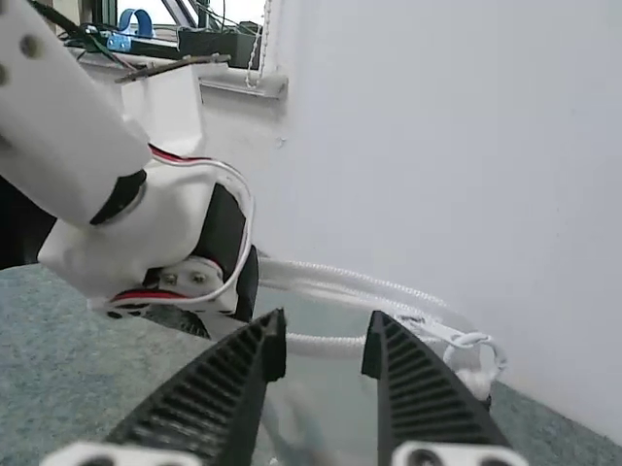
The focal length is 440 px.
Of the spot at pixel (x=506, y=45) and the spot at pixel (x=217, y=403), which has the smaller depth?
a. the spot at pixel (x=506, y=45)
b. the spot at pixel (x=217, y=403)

b

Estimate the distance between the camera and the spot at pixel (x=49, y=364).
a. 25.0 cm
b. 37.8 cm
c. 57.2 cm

b

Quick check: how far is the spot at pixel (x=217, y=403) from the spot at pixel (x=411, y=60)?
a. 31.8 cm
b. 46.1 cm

b

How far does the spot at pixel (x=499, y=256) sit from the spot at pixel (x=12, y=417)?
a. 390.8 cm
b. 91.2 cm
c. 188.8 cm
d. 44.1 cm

d

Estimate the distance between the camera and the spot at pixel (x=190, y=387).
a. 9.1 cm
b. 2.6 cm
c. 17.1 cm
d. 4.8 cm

a

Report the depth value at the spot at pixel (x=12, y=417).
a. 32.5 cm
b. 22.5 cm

a

